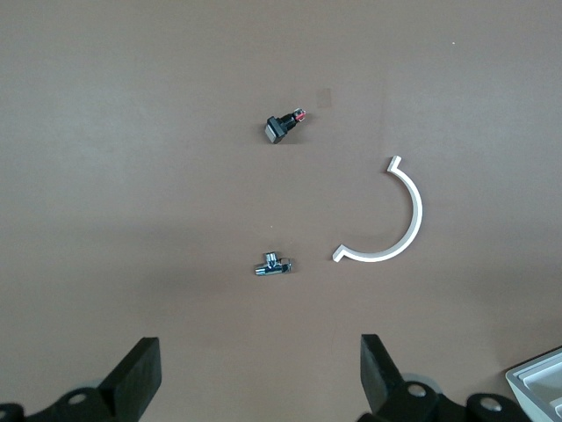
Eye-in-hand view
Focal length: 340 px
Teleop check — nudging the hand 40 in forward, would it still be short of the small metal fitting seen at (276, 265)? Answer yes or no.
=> No.
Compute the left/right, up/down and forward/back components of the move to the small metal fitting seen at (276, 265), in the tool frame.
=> Left by 0.1 in, then down by 2.3 in, then forward by 15.6 in.
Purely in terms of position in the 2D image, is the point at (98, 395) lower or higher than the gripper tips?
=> Lower.
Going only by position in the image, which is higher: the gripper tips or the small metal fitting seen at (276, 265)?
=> The small metal fitting seen at (276, 265).
